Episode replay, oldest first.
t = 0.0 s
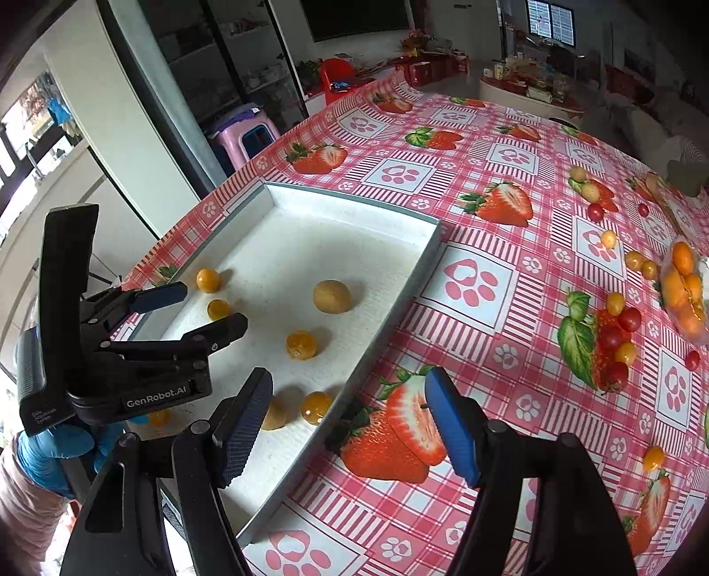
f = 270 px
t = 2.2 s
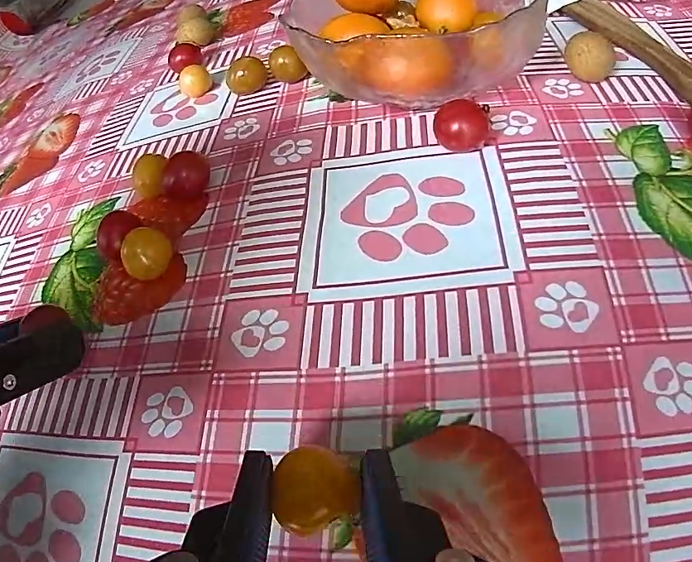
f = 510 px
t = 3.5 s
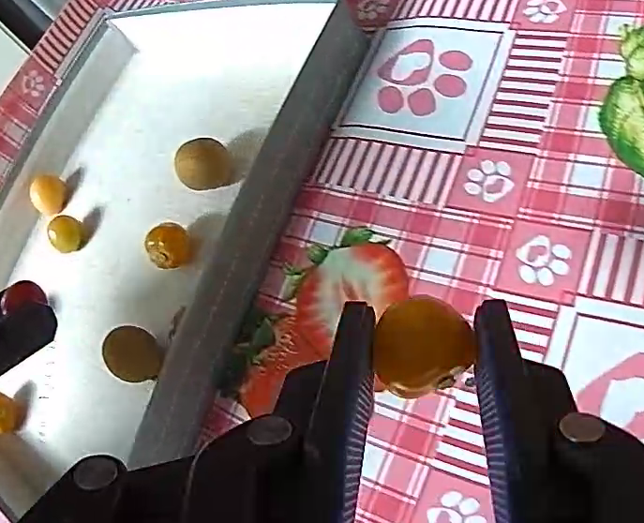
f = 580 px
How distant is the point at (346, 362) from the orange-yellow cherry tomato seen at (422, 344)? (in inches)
about 1.0 inches
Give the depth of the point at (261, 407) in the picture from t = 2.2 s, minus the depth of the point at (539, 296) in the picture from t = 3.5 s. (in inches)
-1.5 inches
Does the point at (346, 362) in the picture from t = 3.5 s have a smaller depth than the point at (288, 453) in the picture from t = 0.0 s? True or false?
true
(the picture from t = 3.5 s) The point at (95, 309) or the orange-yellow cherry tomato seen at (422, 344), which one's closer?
the orange-yellow cherry tomato seen at (422, 344)
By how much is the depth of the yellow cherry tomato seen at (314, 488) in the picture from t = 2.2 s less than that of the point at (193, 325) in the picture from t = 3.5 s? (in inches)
4.4 inches
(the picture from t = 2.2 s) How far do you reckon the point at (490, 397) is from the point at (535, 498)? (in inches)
about 1.2 inches
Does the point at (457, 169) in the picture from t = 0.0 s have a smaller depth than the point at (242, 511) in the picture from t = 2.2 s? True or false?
false
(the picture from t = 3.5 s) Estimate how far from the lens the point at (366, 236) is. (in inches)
about 9.1 inches
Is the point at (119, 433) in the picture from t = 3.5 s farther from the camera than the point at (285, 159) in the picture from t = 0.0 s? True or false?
false
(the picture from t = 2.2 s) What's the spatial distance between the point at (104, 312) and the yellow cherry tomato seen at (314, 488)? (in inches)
about 5.1 inches
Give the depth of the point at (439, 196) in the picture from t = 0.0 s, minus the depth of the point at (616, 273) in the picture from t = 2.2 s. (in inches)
4.8 inches
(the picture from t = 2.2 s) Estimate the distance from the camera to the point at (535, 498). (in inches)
about 4.5 inches
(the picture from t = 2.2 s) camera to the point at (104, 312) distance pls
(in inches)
about 7.5 inches
